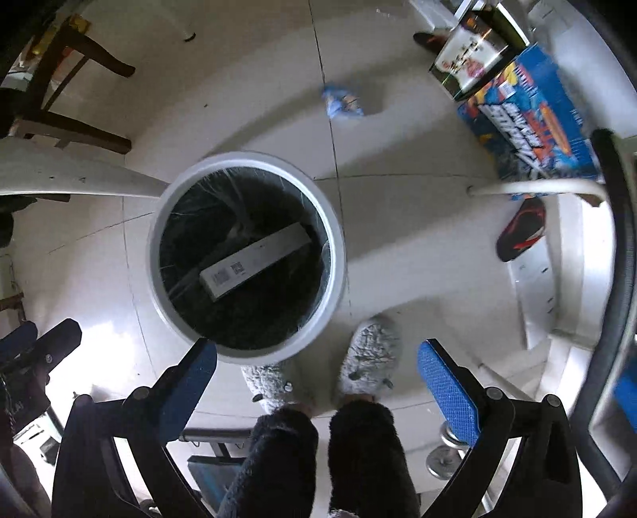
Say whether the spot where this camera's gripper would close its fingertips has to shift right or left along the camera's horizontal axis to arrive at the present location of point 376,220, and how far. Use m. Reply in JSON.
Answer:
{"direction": "right", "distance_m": 0.123}

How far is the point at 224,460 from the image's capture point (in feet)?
1.80

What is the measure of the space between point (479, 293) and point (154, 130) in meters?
0.96

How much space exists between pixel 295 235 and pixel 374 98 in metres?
0.38

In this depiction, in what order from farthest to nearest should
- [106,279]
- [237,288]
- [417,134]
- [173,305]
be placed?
[106,279] → [417,134] → [237,288] → [173,305]

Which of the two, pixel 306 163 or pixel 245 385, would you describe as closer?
pixel 306 163

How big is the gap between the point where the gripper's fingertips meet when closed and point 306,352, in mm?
443

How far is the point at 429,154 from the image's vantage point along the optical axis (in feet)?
1.55

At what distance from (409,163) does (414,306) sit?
1.047 ft

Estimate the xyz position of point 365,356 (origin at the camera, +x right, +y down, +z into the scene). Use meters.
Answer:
(0.100, 0.175, 0.481)

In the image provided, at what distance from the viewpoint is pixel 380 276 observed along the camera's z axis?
516 mm

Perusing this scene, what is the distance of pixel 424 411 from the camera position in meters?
0.56

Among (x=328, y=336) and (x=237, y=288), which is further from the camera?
(x=328, y=336)

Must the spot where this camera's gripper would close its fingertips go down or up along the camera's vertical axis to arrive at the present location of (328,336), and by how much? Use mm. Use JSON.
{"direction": "down", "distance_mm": 109}

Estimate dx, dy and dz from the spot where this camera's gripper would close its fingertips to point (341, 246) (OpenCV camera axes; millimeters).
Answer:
(24, -62, 119)

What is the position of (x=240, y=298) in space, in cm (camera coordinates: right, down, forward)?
(-12.0, 4.3, 36.9)

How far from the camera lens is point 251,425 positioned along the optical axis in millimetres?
587

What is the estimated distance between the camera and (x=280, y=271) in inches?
17.65

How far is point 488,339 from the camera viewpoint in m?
0.53

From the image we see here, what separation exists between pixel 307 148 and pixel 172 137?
362mm

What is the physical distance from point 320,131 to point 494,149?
16.53 inches

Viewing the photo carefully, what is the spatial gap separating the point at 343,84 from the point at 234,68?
0.967 ft

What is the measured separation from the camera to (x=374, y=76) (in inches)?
17.65

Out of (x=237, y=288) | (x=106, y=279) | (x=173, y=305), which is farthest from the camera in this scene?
(x=106, y=279)

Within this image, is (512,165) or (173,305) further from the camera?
(512,165)

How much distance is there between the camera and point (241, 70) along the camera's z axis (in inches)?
17.85

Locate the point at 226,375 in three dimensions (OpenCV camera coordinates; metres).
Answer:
(-0.233, 0.268, 0.564)
